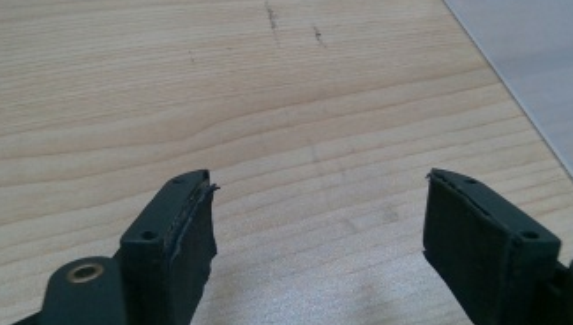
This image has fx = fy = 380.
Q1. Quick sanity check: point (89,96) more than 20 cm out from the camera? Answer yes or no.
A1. no

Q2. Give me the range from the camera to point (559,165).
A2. ~16.1 cm

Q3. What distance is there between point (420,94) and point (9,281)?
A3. ~18.0 cm

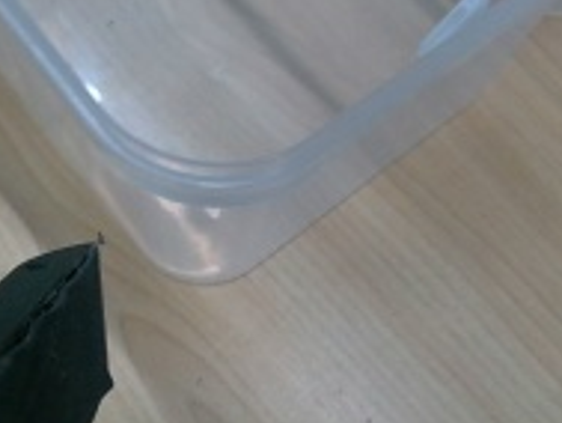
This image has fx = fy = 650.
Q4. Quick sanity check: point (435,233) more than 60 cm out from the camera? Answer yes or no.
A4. no

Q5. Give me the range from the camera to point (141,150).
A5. ~14.3 cm

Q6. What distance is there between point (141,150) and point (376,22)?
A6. ~17.9 cm

